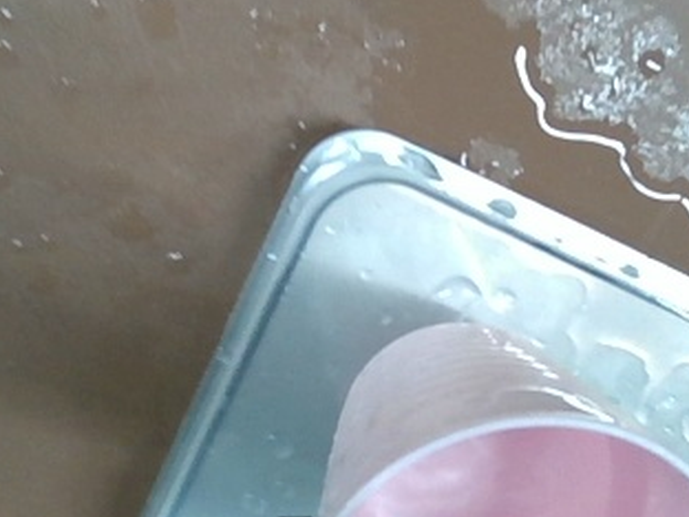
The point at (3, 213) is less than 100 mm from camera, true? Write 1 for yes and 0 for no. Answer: 0
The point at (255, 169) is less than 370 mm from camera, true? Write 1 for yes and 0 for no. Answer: 1
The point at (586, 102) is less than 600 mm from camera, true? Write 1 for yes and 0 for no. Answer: 1
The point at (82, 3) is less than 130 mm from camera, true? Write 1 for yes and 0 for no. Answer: 0
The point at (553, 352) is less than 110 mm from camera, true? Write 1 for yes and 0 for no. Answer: 0
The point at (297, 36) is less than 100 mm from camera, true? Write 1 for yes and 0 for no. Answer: 0
